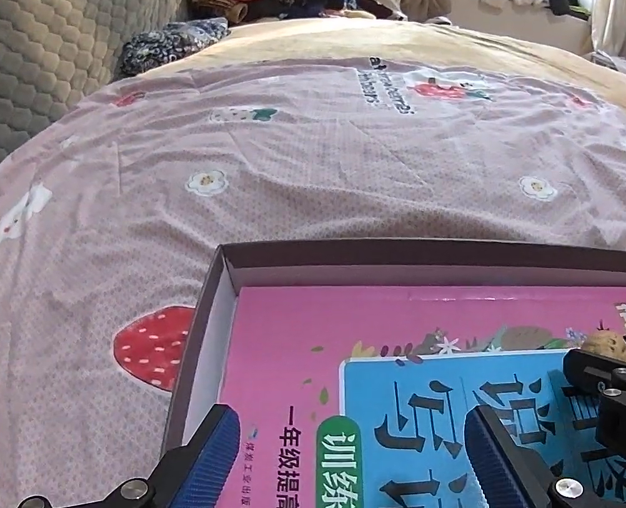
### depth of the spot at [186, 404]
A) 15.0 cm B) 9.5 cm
A

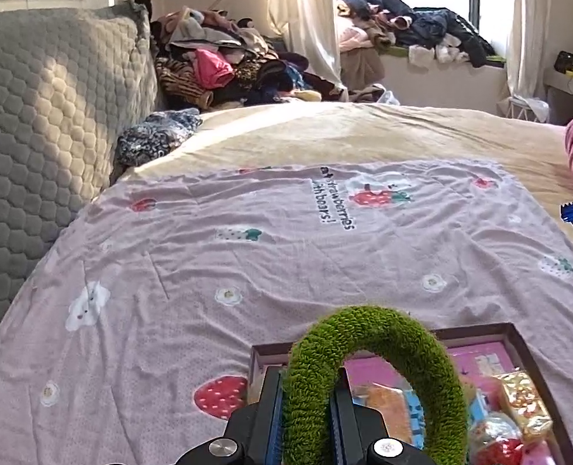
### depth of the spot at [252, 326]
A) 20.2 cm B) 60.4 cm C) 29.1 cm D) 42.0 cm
D

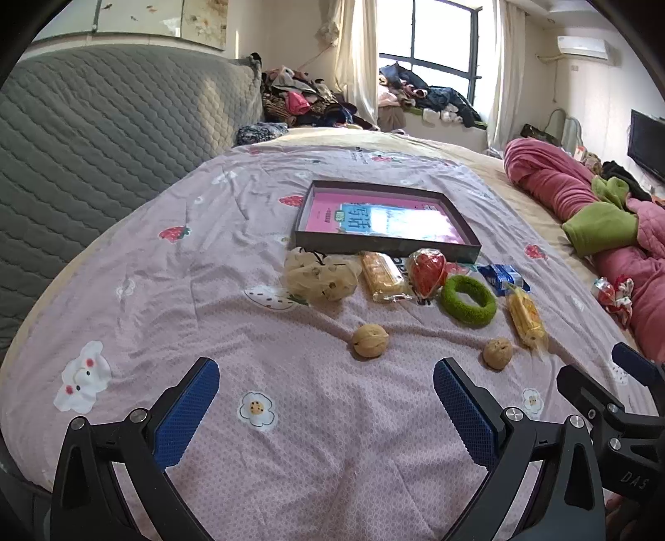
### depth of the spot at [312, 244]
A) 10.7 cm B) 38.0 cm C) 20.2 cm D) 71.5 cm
B

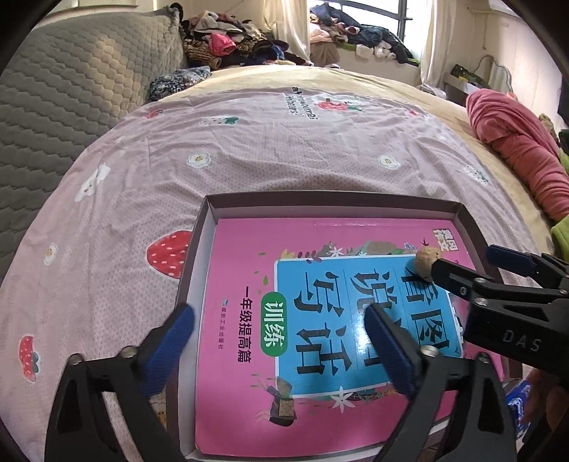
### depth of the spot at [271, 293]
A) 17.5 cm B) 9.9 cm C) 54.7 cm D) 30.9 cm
A

